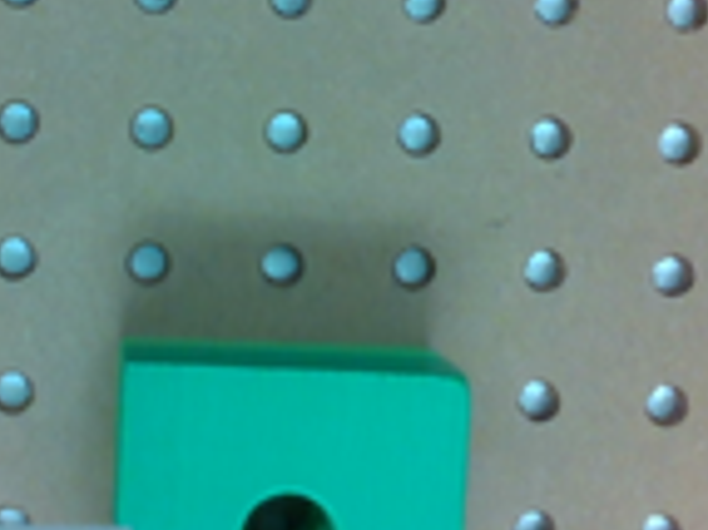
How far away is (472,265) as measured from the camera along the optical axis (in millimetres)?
294

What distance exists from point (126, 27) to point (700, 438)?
137mm

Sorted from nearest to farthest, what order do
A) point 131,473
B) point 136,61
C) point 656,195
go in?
point 131,473
point 136,61
point 656,195

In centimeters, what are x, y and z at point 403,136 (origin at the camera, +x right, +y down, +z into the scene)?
(0.9, -2.5, 29.0)

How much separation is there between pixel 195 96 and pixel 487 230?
0.202ft

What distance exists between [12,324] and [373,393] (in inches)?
2.76

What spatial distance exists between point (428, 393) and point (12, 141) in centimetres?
8.9

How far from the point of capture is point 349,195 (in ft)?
0.945

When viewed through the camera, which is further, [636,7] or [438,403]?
[636,7]

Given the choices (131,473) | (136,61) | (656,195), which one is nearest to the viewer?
(131,473)

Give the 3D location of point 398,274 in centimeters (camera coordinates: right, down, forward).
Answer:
(0.9, 0.2, 29.4)

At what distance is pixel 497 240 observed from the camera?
294 millimetres

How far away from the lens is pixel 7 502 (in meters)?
0.285

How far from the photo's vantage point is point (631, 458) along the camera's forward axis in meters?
0.305

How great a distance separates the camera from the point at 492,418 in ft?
0.980

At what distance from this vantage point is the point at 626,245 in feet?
0.981

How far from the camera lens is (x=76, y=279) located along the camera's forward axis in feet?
0.923

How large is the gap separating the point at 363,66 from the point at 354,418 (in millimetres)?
67

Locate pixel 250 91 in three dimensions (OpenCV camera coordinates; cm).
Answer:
(-1.9, -3.2, 28.2)

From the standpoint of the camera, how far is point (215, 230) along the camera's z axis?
284 mm

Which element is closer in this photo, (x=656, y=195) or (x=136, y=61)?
(x=136, y=61)

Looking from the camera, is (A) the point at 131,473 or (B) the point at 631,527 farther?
(B) the point at 631,527

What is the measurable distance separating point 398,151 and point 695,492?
0.293ft
